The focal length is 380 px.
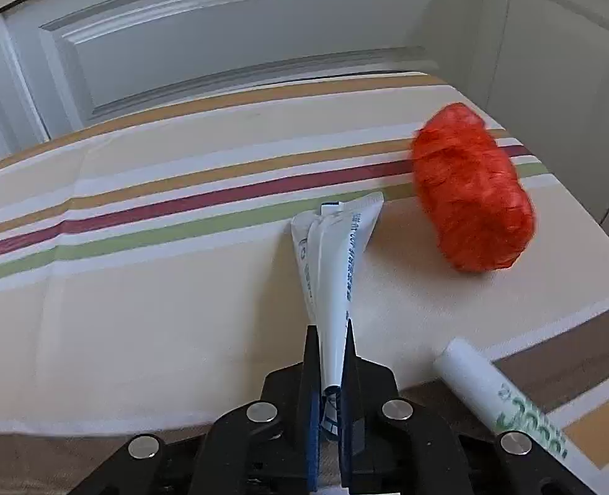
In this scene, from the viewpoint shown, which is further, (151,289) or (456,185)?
(151,289)

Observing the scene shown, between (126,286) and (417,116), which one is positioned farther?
(417,116)

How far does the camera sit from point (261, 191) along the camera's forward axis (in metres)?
0.20

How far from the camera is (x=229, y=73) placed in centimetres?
55.7

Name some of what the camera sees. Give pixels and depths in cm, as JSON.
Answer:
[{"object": "crumpled red plastic bag", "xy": [472, 203], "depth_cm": 13.3}, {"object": "striped tablecloth", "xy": [75, 297], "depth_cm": 15.9}]

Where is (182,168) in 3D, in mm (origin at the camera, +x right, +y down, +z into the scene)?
(-74, -48, 219)

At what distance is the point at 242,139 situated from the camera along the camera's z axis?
0.772 ft

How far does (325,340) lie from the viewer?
0.352ft

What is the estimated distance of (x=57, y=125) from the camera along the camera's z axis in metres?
0.51

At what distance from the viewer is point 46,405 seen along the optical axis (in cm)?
12.2

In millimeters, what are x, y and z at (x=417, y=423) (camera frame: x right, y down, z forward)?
(23, 37, 71)

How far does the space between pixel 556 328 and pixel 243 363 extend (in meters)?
0.13

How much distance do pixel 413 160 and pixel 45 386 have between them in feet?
0.62

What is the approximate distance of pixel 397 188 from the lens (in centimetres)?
19.6

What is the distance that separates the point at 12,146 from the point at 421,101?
2.058ft

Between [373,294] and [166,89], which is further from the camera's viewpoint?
[166,89]

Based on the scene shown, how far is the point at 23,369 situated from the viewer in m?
0.13

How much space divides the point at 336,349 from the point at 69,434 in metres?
0.11
